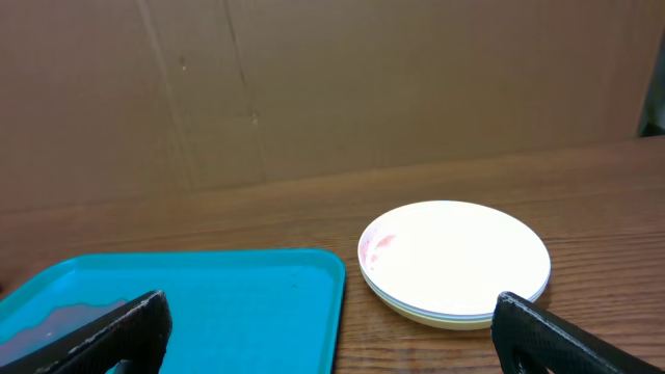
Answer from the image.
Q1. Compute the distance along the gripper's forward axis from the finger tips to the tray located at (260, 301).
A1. 20.1 cm

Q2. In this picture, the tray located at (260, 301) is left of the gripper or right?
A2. left

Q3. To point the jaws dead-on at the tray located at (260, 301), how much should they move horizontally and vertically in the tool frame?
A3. 7.5 cm left, then 18.8 cm down

